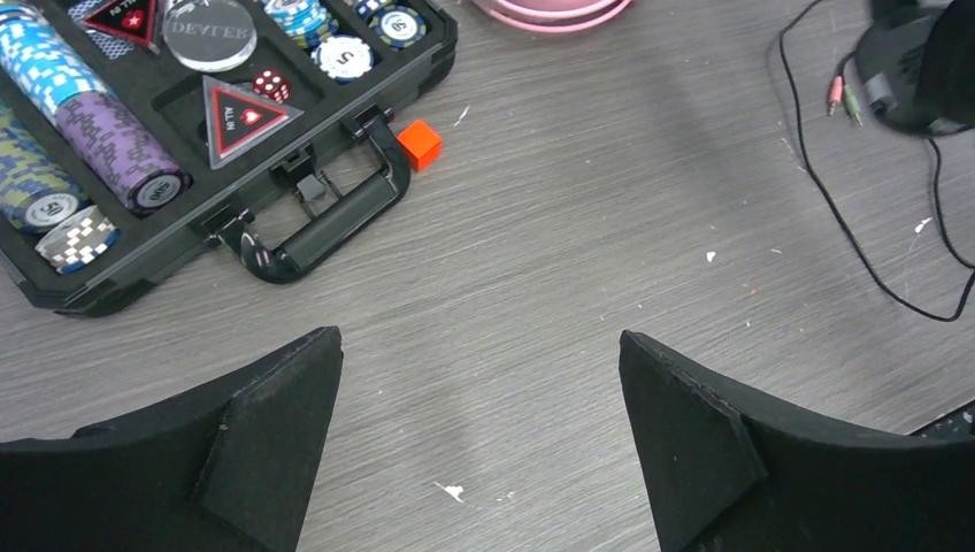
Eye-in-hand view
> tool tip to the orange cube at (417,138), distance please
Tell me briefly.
The separation between the fingertips and the orange cube at (417,138) measures 267 millimetres.
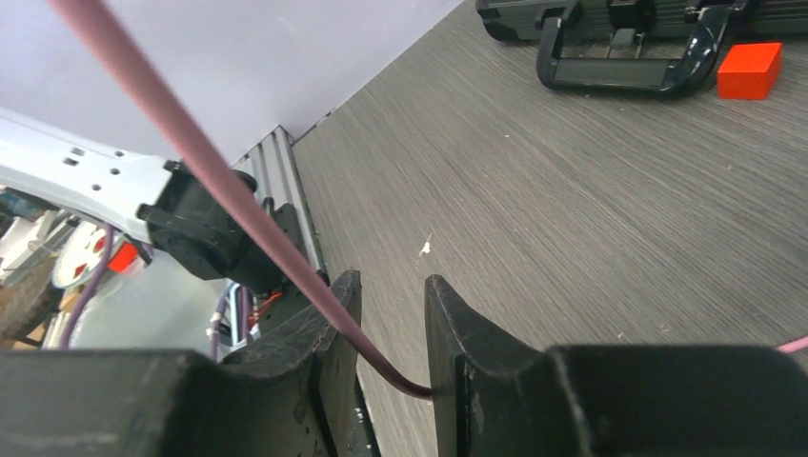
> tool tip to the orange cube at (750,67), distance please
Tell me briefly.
The separation between the fingertips and the orange cube at (750,67) measures 277 millimetres.
